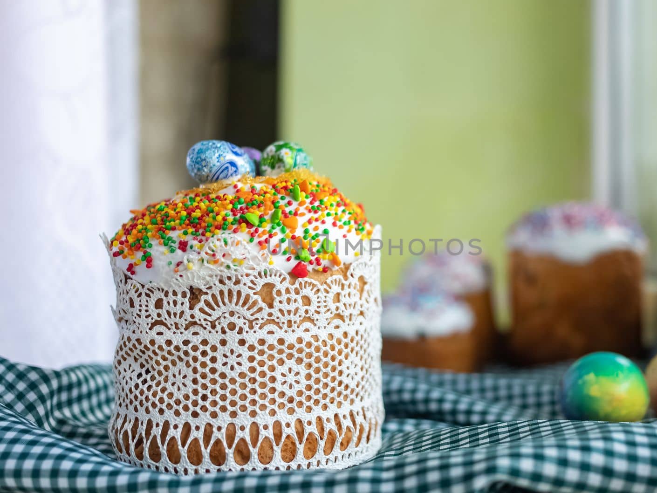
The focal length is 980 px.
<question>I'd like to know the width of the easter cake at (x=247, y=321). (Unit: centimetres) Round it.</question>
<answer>13</answer>
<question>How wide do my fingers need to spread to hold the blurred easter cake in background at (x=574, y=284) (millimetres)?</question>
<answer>111</answer>
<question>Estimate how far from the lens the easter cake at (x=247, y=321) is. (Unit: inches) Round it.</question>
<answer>18</answer>
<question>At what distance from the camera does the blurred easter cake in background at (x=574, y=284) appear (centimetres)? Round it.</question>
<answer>81</answer>
